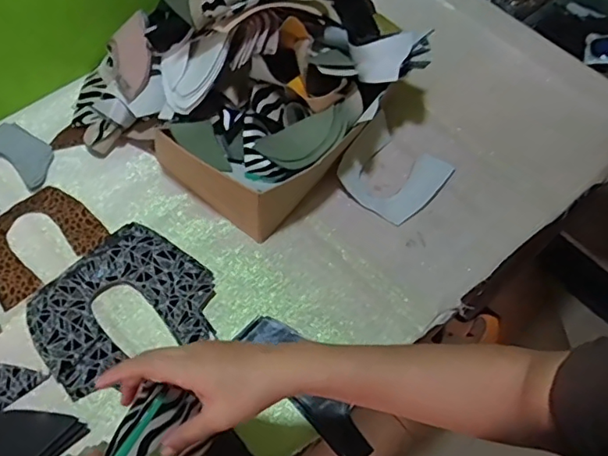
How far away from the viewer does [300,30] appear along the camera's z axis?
60.3 centimetres

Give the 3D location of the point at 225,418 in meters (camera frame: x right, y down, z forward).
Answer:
(-0.057, 0.139, 0.399)

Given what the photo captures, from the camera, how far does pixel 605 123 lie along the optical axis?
2.570 ft

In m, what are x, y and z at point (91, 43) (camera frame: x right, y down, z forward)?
(-0.311, -0.270, 0.787)

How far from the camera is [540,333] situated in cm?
136.6

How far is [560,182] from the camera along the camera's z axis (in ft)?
2.457

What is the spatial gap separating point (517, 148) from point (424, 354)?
0.447 meters

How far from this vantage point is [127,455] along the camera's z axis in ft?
1.315

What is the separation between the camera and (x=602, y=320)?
1.396 metres

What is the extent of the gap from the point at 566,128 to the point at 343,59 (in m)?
0.341

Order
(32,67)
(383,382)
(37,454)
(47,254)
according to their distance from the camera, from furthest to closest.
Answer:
(32,67)
(47,254)
(37,454)
(383,382)

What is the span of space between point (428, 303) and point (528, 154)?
0.268 m

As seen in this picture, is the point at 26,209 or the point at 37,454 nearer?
the point at 37,454

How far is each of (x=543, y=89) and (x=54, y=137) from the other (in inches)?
27.36

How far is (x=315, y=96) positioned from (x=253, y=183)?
0.128 meters

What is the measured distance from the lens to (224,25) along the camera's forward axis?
0.591m

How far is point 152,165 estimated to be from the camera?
0.739 metres

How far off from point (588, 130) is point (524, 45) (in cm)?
16.4

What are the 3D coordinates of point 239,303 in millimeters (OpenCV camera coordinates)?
(-77, 89, 647)

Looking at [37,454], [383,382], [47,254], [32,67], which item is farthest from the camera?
[32,67]

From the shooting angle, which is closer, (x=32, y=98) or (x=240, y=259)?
(x=240, y=259)

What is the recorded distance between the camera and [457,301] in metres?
0.657

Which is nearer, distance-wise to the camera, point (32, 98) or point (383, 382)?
point (383, 382)
